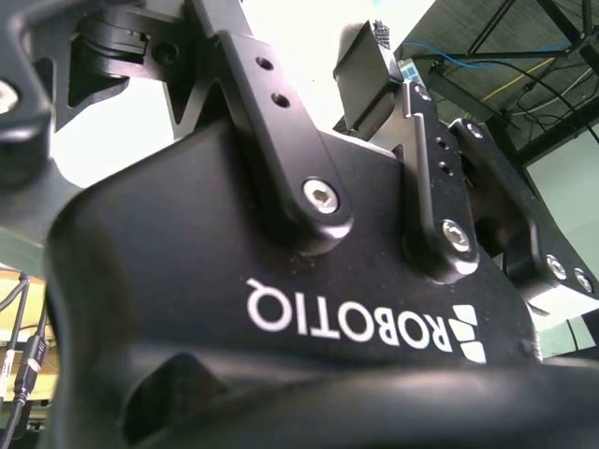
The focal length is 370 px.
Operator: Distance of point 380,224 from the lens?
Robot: 9.0cm
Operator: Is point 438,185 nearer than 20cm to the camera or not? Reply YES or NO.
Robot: YES
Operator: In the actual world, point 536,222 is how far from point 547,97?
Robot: 172.1cm
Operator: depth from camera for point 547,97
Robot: 147.5cm
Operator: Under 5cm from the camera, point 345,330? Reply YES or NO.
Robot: NO
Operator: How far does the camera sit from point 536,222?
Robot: 11.7cm
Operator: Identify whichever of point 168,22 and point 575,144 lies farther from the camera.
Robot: Point 575,144
